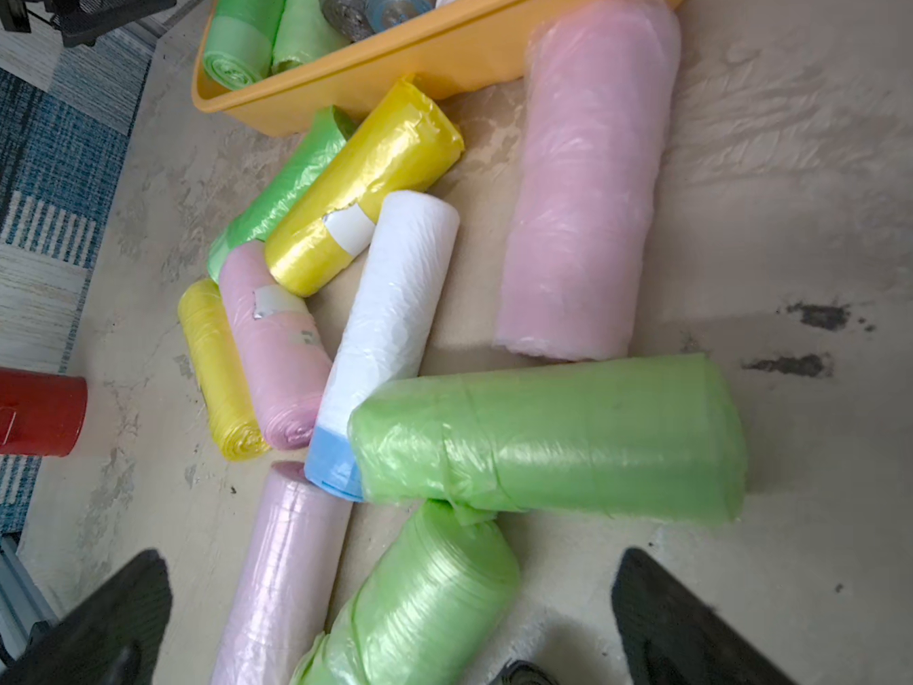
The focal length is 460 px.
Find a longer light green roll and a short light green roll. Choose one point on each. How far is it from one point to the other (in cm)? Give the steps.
Longer light green roll: at (416, 622), depth ≈ 17.4 cm
Short light green roll: at (549, 438), depth ≈ 15.7 cm
Gap across the image ≈ 8.2 cm
Depth gap = 17.4 - 15.7 = 1.7 cm
Distance = √(gap across the image² + depth gap²) = √(8.2² + 1.7²) = 8.4 cm
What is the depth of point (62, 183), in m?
0.68
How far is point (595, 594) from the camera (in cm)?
17.8
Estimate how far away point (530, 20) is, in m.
0.19
